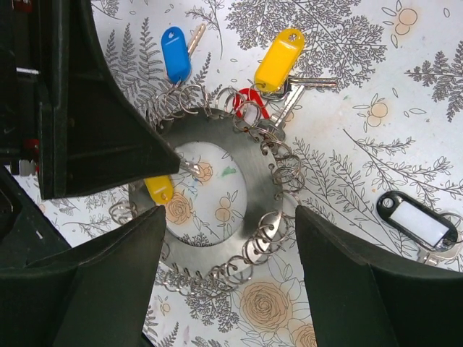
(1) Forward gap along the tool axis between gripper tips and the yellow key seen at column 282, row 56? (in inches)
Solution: 4.5 in
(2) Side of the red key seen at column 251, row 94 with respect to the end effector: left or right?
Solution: Right
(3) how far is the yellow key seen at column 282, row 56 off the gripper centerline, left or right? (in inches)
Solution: Right 1.5 in
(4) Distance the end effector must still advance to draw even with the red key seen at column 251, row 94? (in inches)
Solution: 4.1 in
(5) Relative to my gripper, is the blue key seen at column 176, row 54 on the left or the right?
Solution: Left
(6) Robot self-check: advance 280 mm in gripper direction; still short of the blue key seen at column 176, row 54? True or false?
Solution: False
